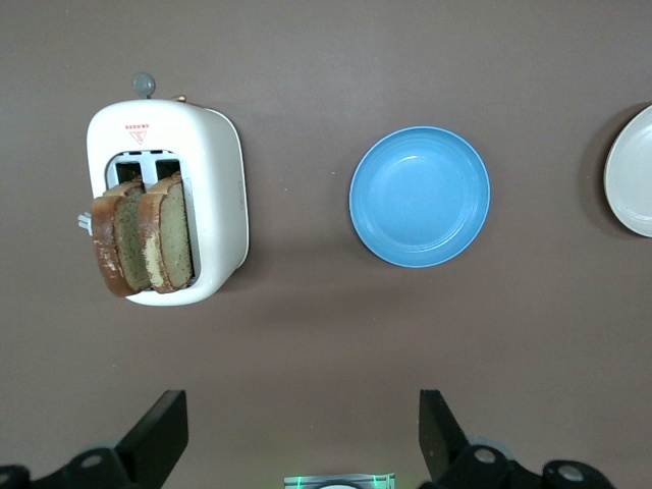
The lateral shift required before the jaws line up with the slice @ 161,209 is 14.1 cm left.
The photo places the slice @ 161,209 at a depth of 35.5 cm.
